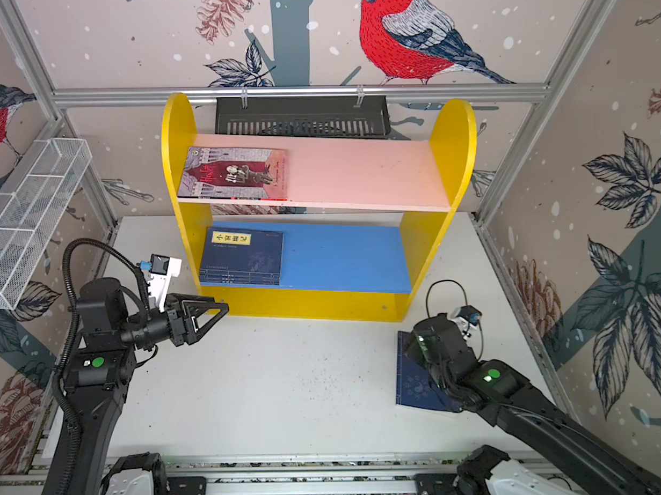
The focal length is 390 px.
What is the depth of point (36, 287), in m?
0.917
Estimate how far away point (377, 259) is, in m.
0.937
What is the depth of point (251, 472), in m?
0.780
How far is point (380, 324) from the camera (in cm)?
98.2
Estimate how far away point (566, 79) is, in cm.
89.7
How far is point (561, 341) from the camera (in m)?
0.926
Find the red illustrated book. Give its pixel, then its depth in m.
(210, 172), 0.733 m
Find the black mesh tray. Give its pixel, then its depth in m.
(265, 117), 0.968 m
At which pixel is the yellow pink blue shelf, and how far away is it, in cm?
(361, 218), 121.4 cm
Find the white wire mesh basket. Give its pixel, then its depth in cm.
(0, 271), 71.3 cm
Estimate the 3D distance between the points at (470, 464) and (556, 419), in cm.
22.7
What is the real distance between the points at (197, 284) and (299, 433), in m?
0.399
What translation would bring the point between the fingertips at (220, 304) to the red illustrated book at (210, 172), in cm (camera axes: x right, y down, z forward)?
-2.5, -24.4, 3.7
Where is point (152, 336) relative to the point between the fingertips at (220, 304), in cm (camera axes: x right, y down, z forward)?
-9.8, 4.0, -7.5
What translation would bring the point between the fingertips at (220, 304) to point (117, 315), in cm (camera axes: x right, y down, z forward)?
-13.6, 0.0, -11.4
